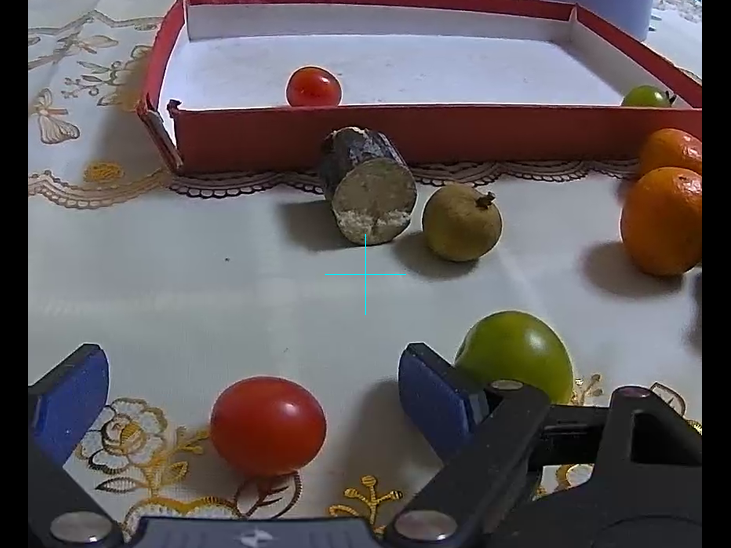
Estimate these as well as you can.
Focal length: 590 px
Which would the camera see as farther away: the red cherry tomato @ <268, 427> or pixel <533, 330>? Pixel <533, 330>
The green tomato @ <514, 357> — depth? 14.9 centimeters
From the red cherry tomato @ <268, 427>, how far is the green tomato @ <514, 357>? 6.4 centimeters
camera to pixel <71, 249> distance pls 20.0 centimeters
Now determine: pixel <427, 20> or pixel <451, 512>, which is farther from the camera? Pixel <427, 20>
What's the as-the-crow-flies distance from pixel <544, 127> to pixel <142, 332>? 20.2 centimeters
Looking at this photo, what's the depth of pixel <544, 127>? 26.7 centimeters
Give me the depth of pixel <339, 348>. 18.1 centimeters
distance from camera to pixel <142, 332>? 17.5 centimeters
